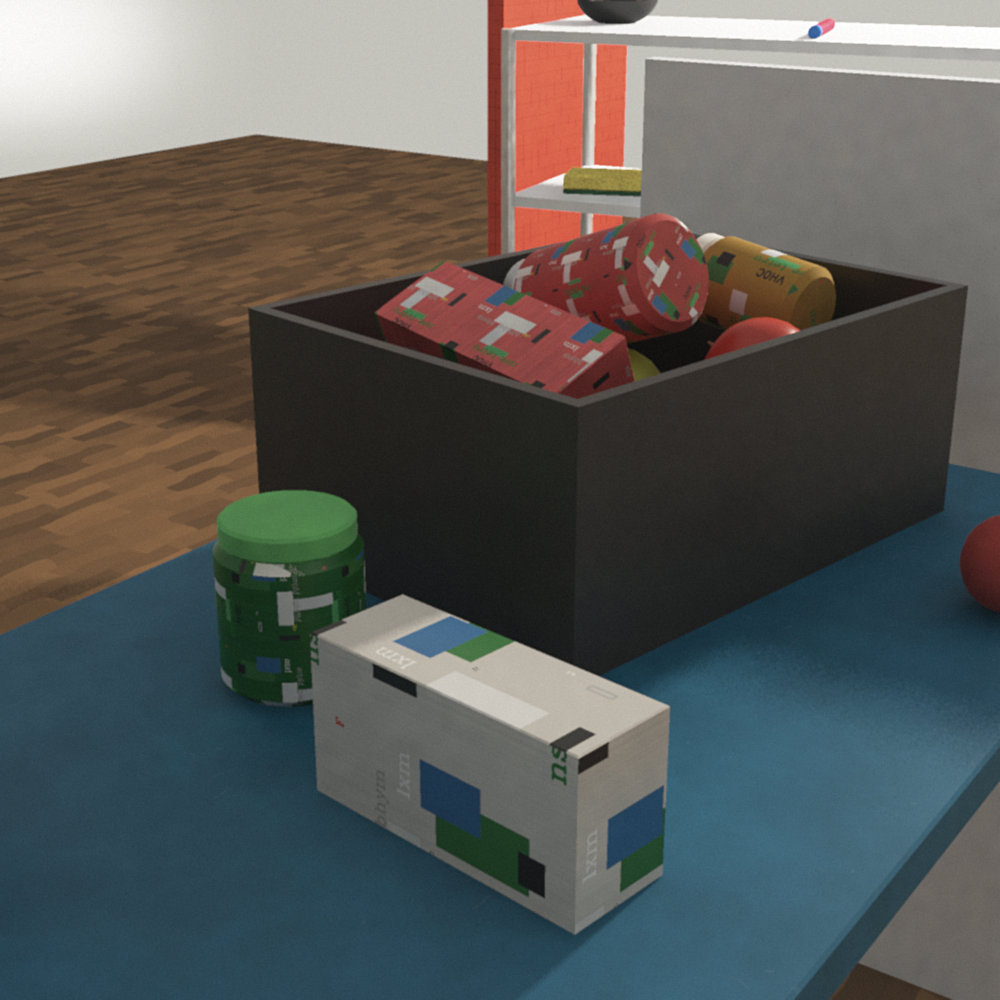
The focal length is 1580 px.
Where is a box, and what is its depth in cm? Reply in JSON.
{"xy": [492, 757], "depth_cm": 70.5}
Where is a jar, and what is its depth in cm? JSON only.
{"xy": [622, 277], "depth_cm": 106.3}
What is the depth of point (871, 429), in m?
1.071
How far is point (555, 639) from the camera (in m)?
0.913
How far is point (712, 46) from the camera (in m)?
1.943
